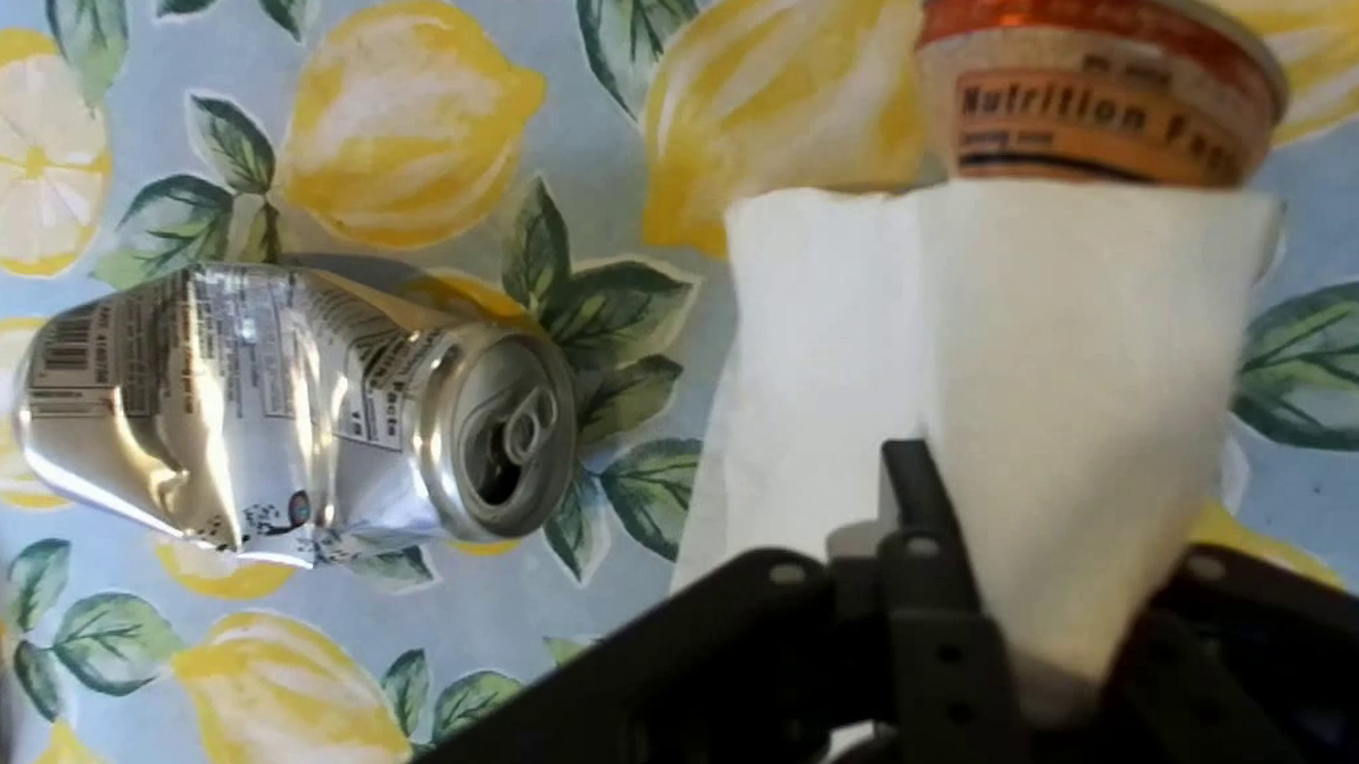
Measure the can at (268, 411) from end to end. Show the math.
Actual span ≈ 15.2 cm
Edge pixels: (20, 376), (574, 455)
Span in the image = √((574 - 20)² + (455 - 376)²) = 560 px
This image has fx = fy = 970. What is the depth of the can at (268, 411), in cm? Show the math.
Depth = focal length · actual span / span in the image = 970 · 15.2 / 560 = 26.3 cm
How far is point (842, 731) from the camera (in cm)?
13.4
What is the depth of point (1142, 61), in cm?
15.9
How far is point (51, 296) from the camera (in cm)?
32.8
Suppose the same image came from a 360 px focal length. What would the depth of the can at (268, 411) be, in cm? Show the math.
Depth = focal length · actual span / span in the image = 360 · 15.2 / 560 = 9.8 cm
